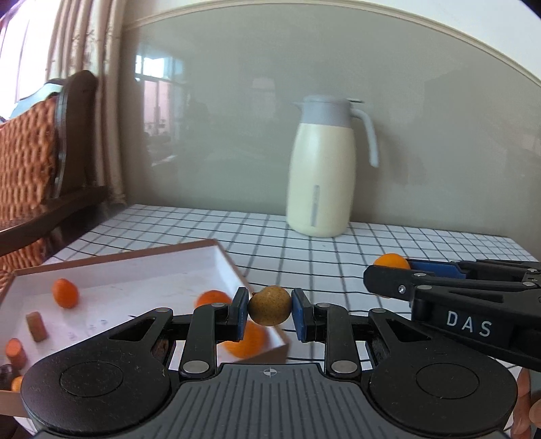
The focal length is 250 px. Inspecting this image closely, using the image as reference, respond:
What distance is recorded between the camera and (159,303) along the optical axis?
11.24 inches

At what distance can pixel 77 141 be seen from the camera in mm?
483

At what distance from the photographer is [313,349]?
0.240 meters

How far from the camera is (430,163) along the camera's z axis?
1.729 feet

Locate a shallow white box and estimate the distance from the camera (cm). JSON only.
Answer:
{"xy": [135, 280], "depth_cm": 32.0}

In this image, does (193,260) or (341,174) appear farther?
(341,174)

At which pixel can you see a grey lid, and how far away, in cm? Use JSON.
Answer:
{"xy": [326, 112], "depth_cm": 40.9}

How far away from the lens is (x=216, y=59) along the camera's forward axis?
501 millimetres

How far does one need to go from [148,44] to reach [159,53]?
55 mm

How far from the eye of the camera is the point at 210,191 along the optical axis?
0.632 metres

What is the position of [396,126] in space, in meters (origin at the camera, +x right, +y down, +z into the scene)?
(0.301, -0.255, 0.509)

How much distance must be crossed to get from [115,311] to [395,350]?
1.006 ft

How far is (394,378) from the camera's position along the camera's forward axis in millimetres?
52

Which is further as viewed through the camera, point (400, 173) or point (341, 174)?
point (400, 173)

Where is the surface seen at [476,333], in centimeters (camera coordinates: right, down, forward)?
(7.3, 3.5, 6.1)

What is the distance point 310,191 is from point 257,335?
0.305 metres

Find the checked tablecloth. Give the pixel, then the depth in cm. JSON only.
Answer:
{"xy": [303, 239], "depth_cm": 47.9}

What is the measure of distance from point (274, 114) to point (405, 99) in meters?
0.325

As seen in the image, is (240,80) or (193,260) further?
(240,80)

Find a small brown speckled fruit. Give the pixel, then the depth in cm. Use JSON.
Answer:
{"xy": [269, 306], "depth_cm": 13.1}

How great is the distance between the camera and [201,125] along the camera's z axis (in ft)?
1.871
